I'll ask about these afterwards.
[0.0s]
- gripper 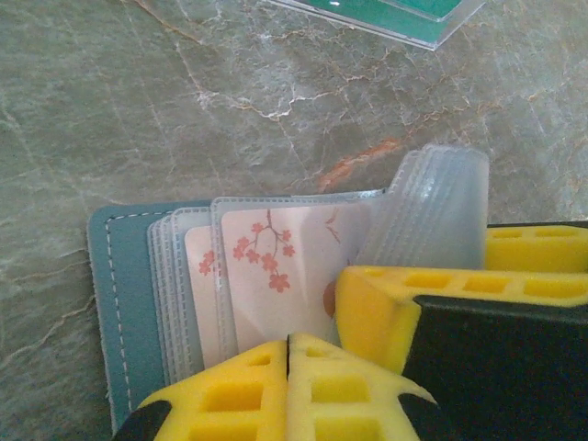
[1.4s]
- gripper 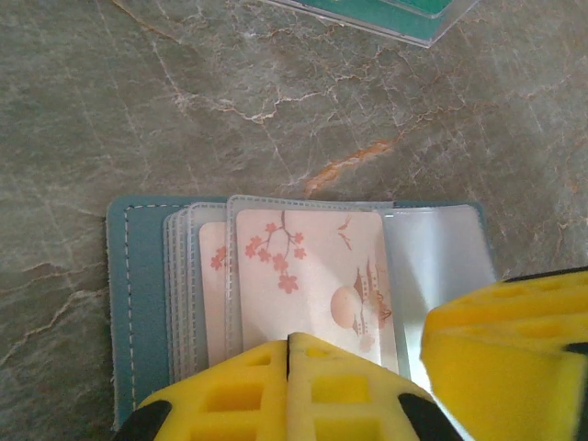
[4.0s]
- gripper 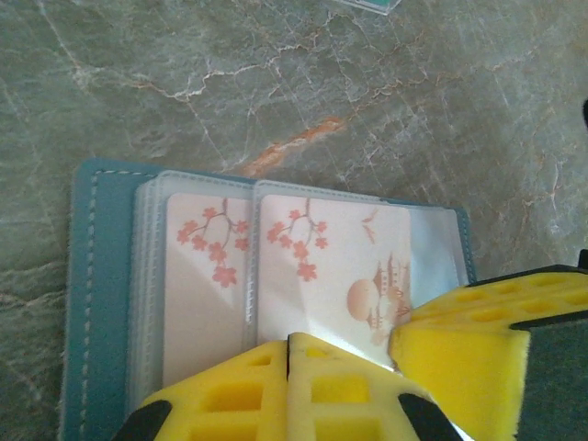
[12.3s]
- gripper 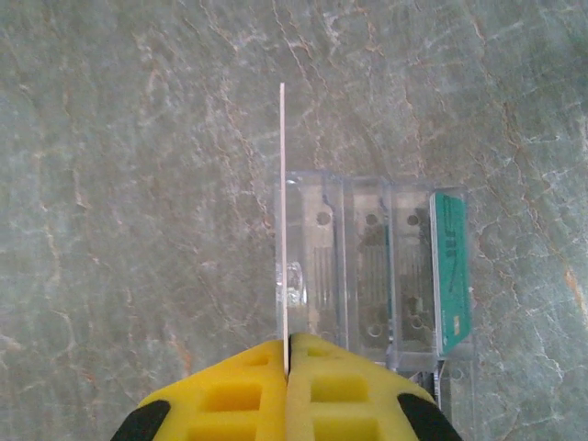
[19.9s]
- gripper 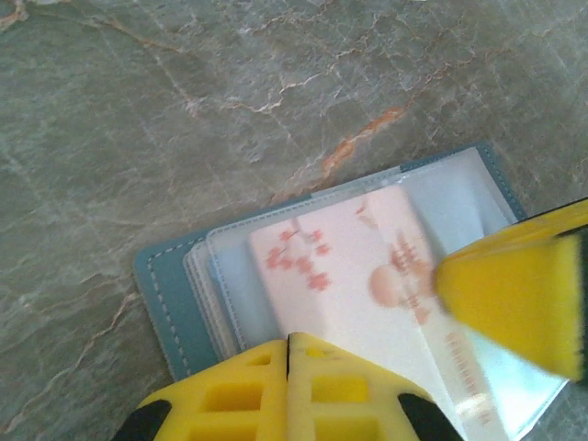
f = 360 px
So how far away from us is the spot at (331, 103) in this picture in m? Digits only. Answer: 0.140
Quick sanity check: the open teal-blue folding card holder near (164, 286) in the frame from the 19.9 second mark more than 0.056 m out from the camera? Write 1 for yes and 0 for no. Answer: 1
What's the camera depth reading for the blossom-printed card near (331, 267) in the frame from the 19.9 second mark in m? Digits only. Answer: 0.108
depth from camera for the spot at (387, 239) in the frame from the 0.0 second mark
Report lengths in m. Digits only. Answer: 0.109
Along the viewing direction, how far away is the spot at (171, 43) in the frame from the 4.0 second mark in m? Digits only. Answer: 0.107
